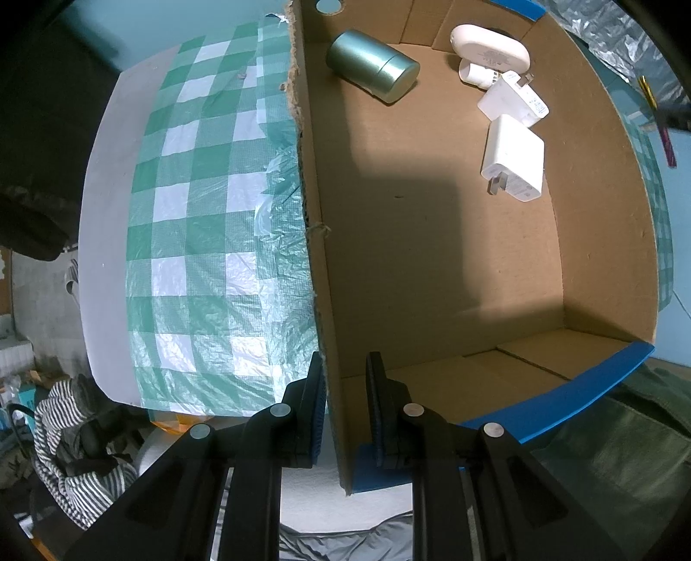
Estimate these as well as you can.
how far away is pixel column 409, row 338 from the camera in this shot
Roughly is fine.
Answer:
7 in
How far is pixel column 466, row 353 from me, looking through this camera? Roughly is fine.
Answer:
7 in
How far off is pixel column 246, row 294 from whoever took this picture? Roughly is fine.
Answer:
7 in
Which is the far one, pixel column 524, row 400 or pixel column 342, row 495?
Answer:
pixel column 342, row 495
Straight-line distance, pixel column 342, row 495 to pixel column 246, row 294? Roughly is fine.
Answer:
21 in
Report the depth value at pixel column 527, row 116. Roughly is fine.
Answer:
6 in
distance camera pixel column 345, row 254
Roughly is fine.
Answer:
7 in
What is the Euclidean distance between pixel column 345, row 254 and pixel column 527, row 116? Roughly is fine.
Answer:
8 in
